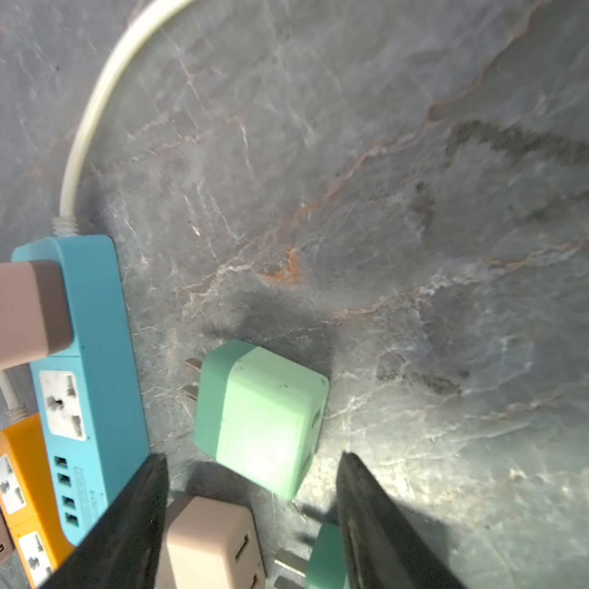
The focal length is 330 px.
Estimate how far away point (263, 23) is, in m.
0.126
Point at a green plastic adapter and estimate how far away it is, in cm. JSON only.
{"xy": [260, 395], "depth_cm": 11.7}
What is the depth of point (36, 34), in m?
0.196
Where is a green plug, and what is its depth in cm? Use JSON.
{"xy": [329, 569], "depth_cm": 11.7}
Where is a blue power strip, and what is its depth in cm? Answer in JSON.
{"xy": [87, 389], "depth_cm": 16.3}
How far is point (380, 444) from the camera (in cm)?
12.5
